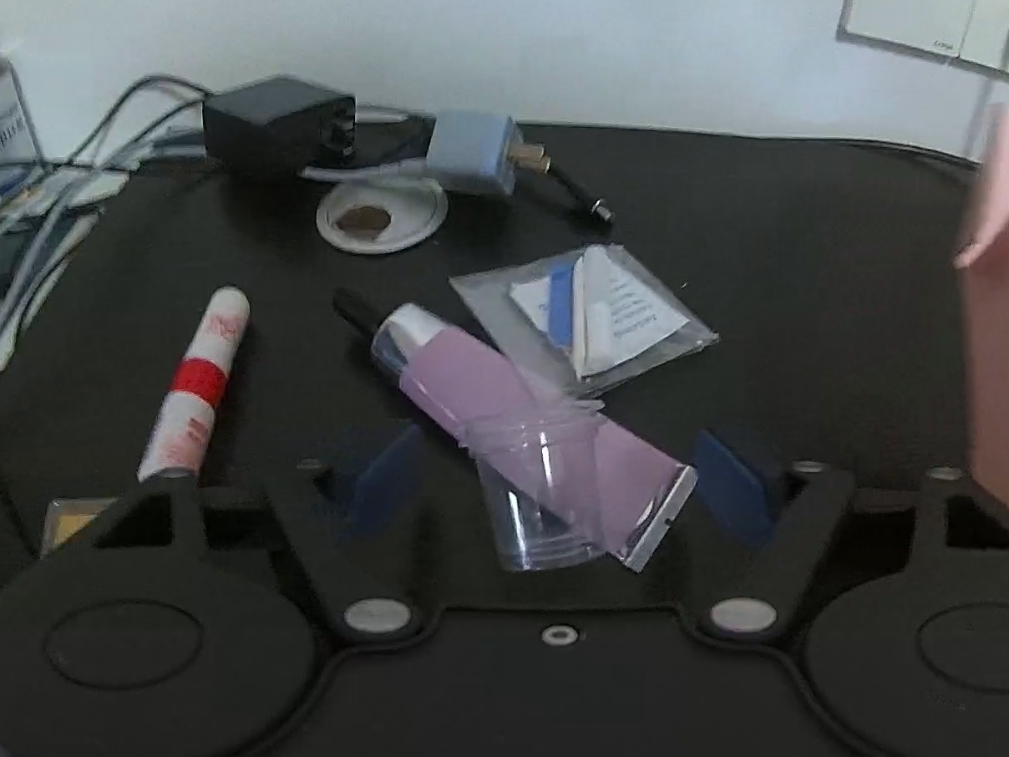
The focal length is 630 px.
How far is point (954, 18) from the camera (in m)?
0.295
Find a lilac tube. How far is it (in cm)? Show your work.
Position in the image: (466, 381)
Endpoints: (379, 328), (666, 529)
Span in the image = √((666 - 379)² + (529 - 328)²) = 350 px
True span ≈ 10.4 cm
Depth = focal length · true span / span in the image = 630 · 10.4 / 350 = 18.7 cm
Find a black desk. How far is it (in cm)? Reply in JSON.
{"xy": [809, 258], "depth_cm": 26.1}
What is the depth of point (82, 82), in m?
0.310
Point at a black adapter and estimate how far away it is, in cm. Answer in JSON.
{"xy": [275, 121], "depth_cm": 25.0}
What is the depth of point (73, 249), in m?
0.238
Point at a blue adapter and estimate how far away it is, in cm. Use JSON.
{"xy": [475, 149], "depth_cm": 24.8}
